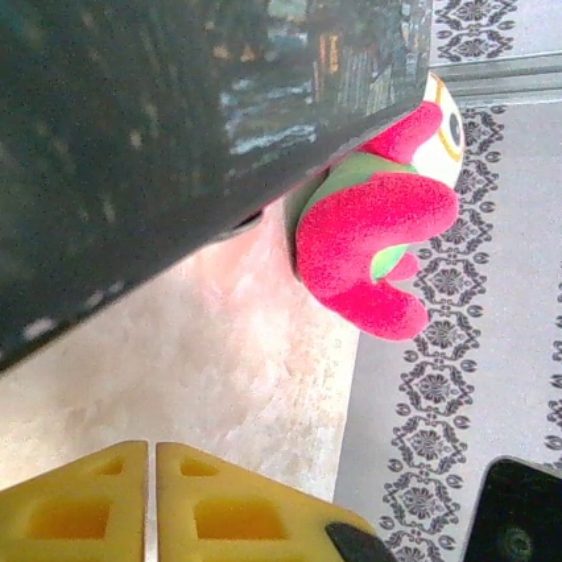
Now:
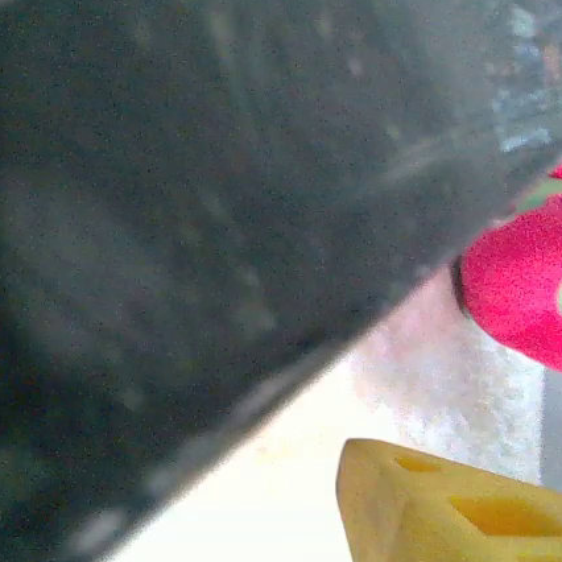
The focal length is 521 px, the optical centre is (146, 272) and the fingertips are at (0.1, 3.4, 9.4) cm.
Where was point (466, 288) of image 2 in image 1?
[298, 252]
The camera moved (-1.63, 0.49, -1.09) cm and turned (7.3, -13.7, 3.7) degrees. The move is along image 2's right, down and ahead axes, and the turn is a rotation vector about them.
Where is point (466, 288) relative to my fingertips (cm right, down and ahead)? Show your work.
Same point in image 1: (298, 252)
Lens distortion: too large to triangulate
Depth by eye ≈ 29.2 cm
Right of the camera ≈ 18.1 cm
Down from the camera ≈ 0.9 cm
Offset = (right, down, depth) − fingertips = (18.1, 0.9, 29.2) − (0.1, 3.4, 9.4) = (18.0, -2.5, 19.8) cm
Between the fingers? no
